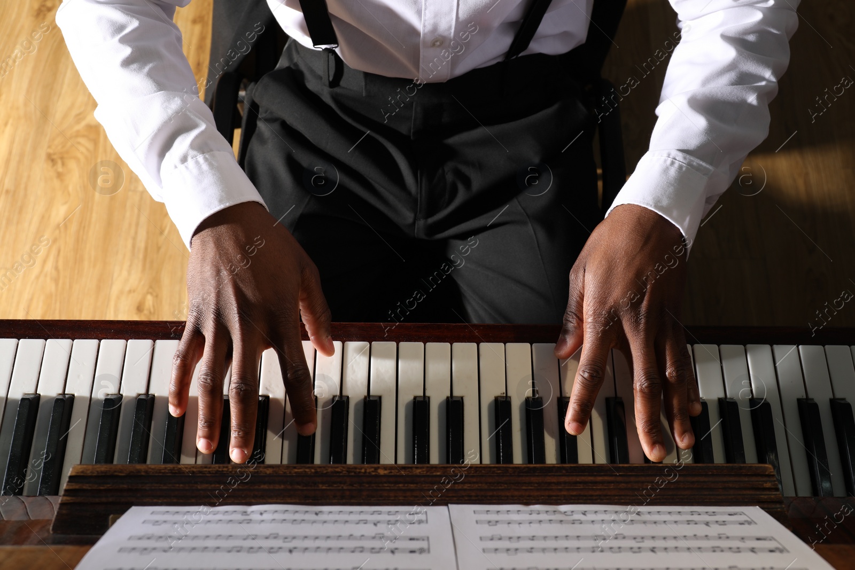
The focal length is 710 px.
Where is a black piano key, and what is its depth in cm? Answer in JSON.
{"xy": [55, 444], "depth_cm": 62.6}
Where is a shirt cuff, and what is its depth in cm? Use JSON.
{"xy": [669, 189], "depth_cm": 68.2}
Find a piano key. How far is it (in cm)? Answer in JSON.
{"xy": [773, 397], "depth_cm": 66.6}
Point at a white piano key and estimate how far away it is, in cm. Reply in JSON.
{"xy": [46, 405], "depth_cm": 64.2}
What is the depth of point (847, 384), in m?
0.676
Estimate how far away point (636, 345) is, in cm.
64.4
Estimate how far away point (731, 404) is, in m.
0.657
